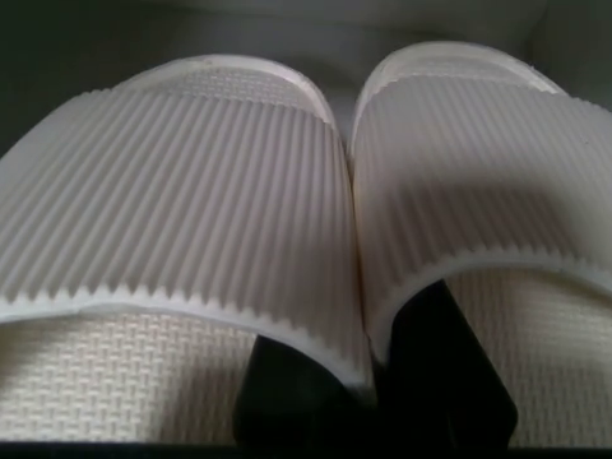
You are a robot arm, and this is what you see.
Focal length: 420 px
> How far away does the spot at pixel (175, 47) sit from the point where this was shot, in centimeters? Round it.
26cm.
> From this vantage point, how far off is the spot at pixel (366, 58), in centimeters? Round it.
25cm.
> How far is the spot at pixel (501, 21) from the spot at pixel (509, 33), in centimeters? Round it.
1cm.
